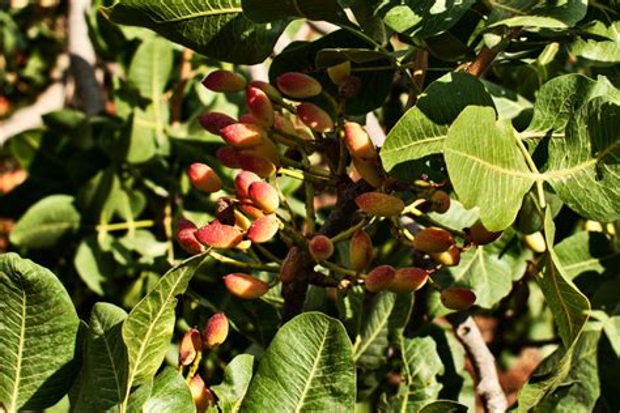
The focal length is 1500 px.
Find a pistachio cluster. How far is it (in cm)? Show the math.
Pixel: (292, 154)
Edge pixels: (200, 120), (475, 296)
Span in pixels = sqrt((475 - 200)^2 + (296 - 120)^2) = 326 px
Physical span: about 15.6 cm
Depth = focal length * physical span / span in pixels = 1500 * 15.6 / 326 = 71.8 cm
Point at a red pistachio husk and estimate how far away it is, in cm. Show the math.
Pixel: (379, 204)
Edge pixels: (356, 200), (403, 208)
Span in pixels = sqrt((403 - 356)^2 + (208 - 200)^2) = 48 px
Physical span: about 2.2 cm
Depth = focal length * physical span / span in pixels = 1500 * 2.2 / 48 = 68.8 cm
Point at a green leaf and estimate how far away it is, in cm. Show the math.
Pixel: (155, 324)
Edge pixels: (123, 403), (194, 256)
Span in pixels = sqrt((194 - 123)^2 + (403 - 256)^2) = 163 px
Physical span: about 7.0 cm
Depth = focal length * physical span / span in pixels = 1500 * 7.0 / 163 = 64.4 cm
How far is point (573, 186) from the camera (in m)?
0.668
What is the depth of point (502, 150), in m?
0.644
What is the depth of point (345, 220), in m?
0.734
